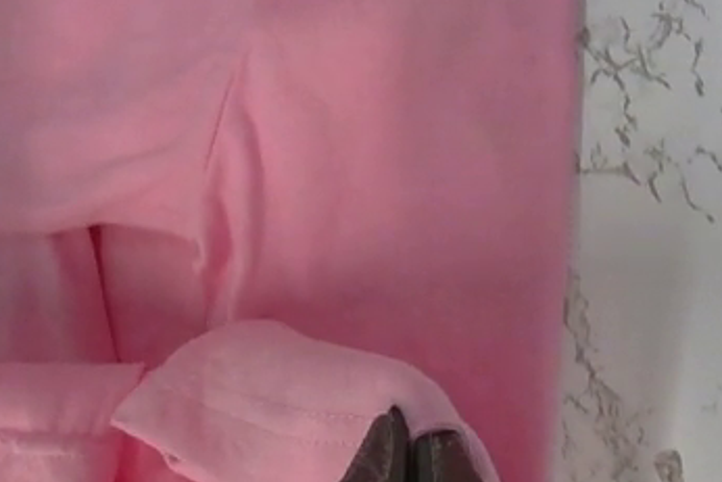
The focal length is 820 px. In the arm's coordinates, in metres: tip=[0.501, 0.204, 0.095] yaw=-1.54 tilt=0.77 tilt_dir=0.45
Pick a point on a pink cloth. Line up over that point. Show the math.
Pink cloth: at (222, 76)
Going straight down, the gripper lands at: (519, 354)
Gap right in the image ≈ -0.079 m
Gap up in the image ≈ 0.074 m
Image right, in the arm's axes = (cos(yaw), sin(yaw)) = (cos(-1.54), sin(-1.54)) = (0.031, -1.000)
Image up, in the arm's axes = (-sin(yaw), cos(yaw)) = (1.000, 0.031)
Move = gap right × image right + gap up × image up = -0.079 × (0.031, -1.000) + 0.074 × (1.000, 0.031) = (0.072, 0.081) m
Target = tip + move = (0.501, 0.204) + (0.072, 0.081) = (0.573, 0.285) m
Length of the move = √(0.072² + 0.081²) = 0.108 m
Already lined up (within 0.02 m)? 0.108 ≥ 0.02, so no
